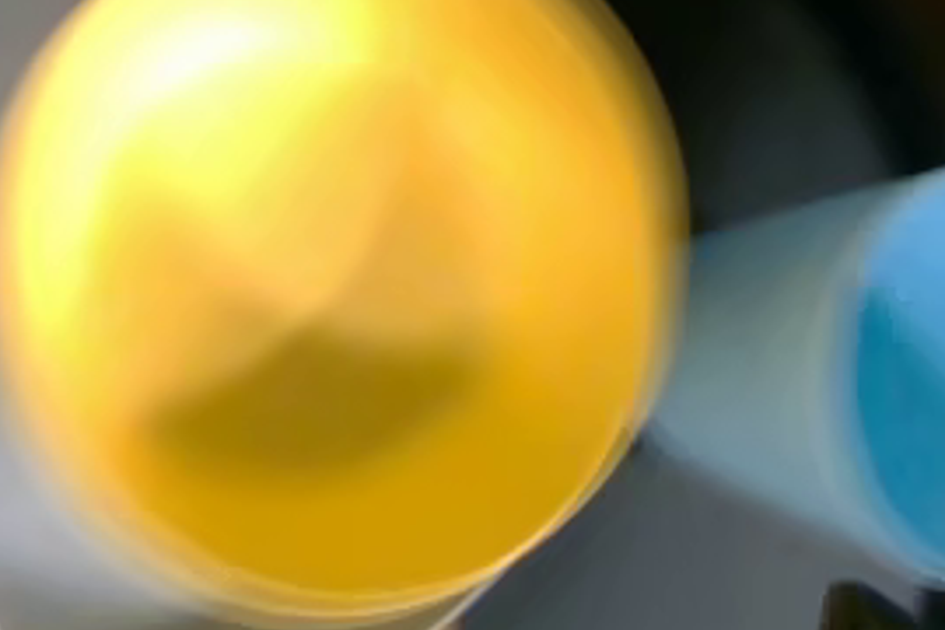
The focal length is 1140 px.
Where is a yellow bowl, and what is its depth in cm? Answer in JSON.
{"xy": [327, 215], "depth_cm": 23.7}
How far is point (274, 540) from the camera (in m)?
0.207
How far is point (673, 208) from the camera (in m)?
0.286
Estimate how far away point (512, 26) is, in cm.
21.5
